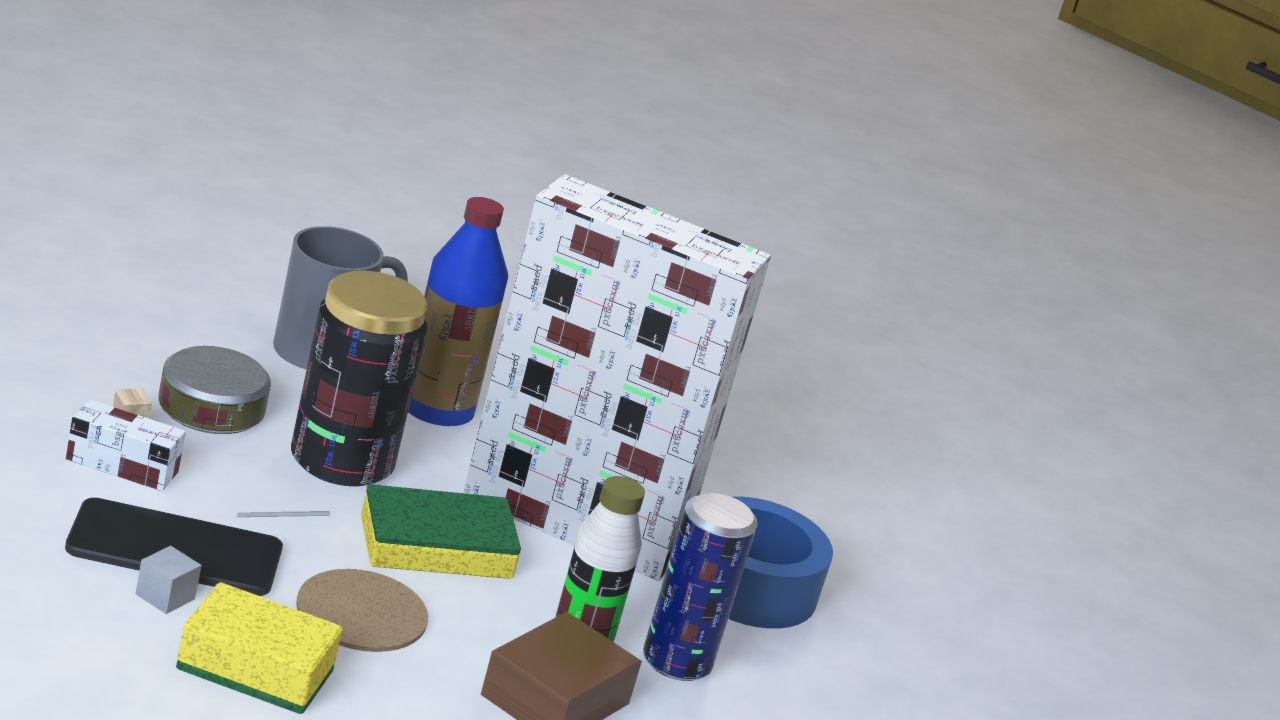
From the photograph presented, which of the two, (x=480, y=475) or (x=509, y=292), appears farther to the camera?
(x=509, y=292)

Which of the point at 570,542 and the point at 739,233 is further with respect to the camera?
the point at 739,233

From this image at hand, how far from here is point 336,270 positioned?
78.91 inches

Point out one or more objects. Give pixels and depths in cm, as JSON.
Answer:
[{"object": "sponge", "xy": [440, 531], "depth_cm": 182.9}, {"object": "jar", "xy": [359, 378], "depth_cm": 185.4}]

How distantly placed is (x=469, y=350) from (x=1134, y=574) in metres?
0.596

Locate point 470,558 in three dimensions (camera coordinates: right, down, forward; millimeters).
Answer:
(-126, 148, 1830)

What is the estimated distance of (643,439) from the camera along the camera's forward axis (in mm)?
1853

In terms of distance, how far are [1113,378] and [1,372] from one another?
42.55 inches

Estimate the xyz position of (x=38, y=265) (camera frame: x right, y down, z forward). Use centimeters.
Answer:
(-51.1, -8.0, 209.2)

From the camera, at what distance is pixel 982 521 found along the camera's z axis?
210.1 cm

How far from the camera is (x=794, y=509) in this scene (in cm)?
204.2

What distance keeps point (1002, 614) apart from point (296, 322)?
62.4 cm

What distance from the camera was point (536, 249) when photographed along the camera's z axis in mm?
1827

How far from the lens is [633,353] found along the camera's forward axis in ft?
6.001

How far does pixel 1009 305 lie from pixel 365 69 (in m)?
0.729

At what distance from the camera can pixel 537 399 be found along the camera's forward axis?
187.4 centimetres

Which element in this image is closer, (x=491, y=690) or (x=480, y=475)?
(x=491, y=690)

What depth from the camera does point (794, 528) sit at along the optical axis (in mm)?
1927
